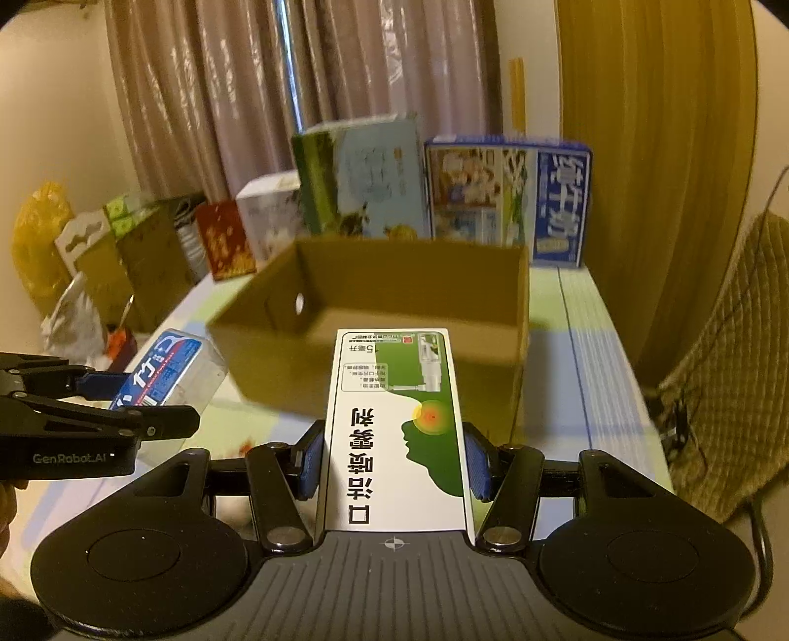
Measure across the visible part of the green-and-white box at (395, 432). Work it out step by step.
True size ≈ 4.6 cm
Opposite edges: (325, 430), (462, 435)
Apparent size = √((462 − 325)² + (435 − 430)²) = 137 px
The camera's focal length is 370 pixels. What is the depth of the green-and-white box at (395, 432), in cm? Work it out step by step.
Distance = focal length × true size / apparent size = 370 × 4.6 / 137 = 12.4 cm
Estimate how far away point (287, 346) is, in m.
0.341
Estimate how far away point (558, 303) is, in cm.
54.0
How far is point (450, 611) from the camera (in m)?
0.041
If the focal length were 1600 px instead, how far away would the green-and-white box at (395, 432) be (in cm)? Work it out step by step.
Distance = focal length × true size / apparent size = 1600 × 4.6 / 137 = 53.7 cm
